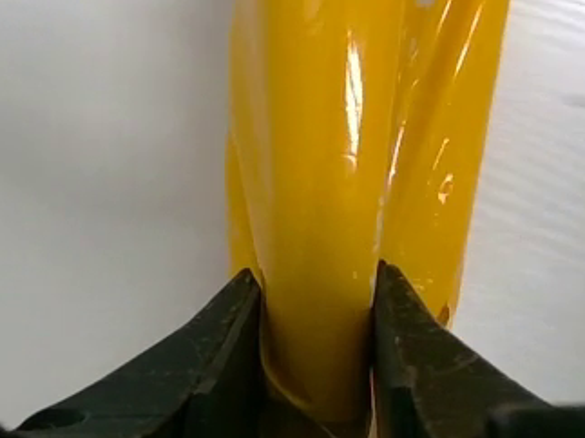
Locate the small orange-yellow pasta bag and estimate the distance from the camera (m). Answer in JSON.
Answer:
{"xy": [359, 31], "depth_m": 0.108}

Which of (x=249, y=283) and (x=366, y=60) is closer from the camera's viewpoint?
(x=366, y=60)

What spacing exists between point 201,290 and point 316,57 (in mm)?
93

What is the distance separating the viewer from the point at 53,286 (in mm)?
188

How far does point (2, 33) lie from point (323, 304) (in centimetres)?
10.9

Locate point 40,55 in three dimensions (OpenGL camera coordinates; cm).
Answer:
(-6.0, 3.9, -17.3)

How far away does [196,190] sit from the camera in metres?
0.18

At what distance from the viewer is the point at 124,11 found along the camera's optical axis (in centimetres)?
16.9

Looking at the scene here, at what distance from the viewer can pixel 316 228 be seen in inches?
4.51

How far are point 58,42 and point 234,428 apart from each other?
0.11 m

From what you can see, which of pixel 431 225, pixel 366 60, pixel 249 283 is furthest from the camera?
pixel 431 225

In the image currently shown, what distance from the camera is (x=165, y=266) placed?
0.606 ft

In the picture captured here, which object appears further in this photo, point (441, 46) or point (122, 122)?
point (122, 122)

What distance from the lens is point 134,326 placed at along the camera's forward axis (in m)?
0.19

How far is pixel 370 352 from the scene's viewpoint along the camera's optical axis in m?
0.12

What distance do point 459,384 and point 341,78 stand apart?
50 millimetres

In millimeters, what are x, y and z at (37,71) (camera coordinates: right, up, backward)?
(-61, 36, -174)

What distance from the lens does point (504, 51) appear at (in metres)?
0.16
